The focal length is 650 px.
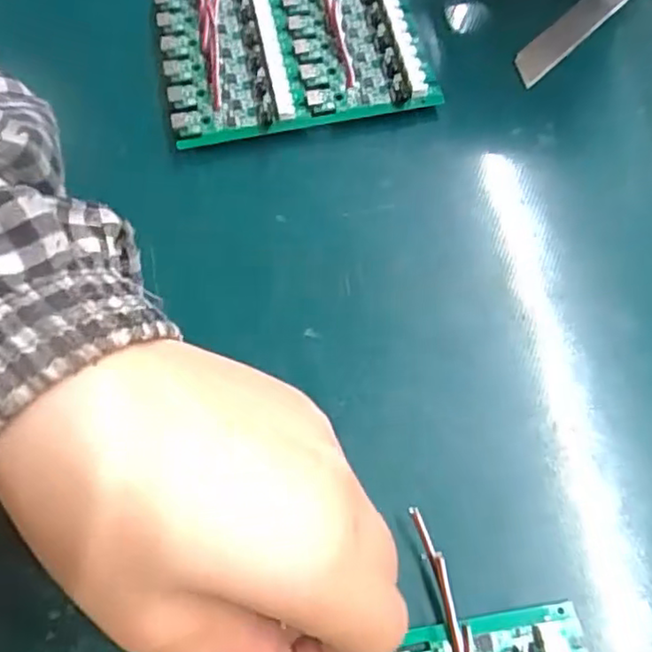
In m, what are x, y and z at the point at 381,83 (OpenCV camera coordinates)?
(0.026, -0.114, 0.301)

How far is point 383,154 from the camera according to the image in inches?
11.62

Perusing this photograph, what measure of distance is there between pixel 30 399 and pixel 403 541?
14.9 cm

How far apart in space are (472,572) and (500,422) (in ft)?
0.183

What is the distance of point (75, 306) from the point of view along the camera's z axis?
0.156 m

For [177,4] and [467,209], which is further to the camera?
[177,4]

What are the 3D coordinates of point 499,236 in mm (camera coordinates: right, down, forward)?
(74, -38, 276)

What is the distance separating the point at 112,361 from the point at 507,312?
0.168m

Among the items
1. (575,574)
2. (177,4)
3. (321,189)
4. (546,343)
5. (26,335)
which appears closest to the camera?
(26,335)

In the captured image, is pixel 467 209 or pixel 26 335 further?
pixel 467 209

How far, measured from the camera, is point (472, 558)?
9.20 inches

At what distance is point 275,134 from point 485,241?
0.107 m

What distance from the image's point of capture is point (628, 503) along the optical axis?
0.239 metres

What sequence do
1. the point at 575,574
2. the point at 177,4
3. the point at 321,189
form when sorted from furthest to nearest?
the point at 177,4 → the point at 321,189 → the point at 575,574

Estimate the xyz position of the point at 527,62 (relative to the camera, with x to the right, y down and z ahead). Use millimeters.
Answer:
(98, -128, 310)

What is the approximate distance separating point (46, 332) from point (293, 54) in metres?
0.213

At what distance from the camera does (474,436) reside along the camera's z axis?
9.79 inches

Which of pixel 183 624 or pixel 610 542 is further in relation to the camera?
pixel 610 542

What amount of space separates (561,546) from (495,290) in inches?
3.98

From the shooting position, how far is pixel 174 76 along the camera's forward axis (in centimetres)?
30.3

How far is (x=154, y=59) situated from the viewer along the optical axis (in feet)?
1.028

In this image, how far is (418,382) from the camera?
258 mm

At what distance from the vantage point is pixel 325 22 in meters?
0.315
